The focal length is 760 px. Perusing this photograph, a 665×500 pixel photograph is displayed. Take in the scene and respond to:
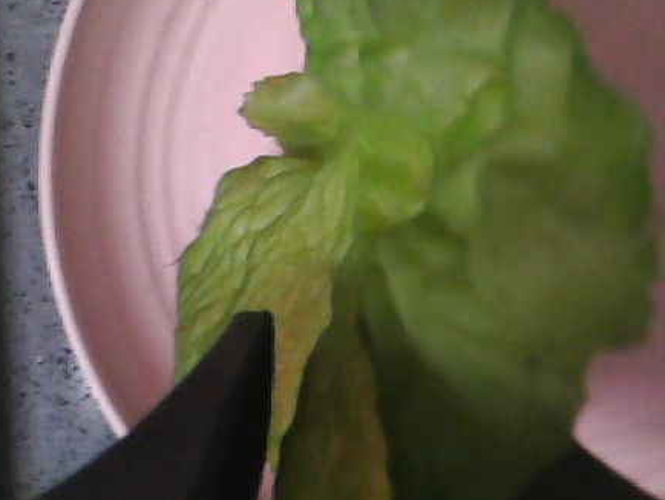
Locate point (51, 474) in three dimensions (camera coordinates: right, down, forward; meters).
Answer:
(-0.075, 0.060, 0.213)

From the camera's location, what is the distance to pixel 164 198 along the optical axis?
0.619 feet

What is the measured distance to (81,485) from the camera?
7.3cm

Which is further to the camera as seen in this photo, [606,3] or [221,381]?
[606,3]

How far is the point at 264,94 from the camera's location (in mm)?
141

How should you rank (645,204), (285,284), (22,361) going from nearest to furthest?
(645,204)
(285,284)
(22,361)

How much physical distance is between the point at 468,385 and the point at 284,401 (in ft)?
0.138

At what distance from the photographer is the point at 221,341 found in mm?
105

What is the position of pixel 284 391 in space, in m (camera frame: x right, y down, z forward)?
(-0.007, 0.021, 0.118)

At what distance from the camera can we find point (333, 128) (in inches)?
4.80

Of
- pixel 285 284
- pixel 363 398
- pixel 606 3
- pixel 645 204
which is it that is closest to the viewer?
pixel 645 204

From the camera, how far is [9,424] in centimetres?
21.4

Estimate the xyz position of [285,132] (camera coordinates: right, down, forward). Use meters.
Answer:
(-0.009, -0.022, 0.139)

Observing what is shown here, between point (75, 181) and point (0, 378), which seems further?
point (0, 378)

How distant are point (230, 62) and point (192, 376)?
0.350 feet

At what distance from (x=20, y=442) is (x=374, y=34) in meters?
0.169

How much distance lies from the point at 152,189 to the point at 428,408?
0.401 ft

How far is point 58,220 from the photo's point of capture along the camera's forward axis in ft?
0.580

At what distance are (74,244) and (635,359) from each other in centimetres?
13.0

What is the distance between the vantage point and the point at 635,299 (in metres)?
0.080

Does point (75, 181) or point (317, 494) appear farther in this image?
point (75, 181)

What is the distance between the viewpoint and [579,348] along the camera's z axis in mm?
81
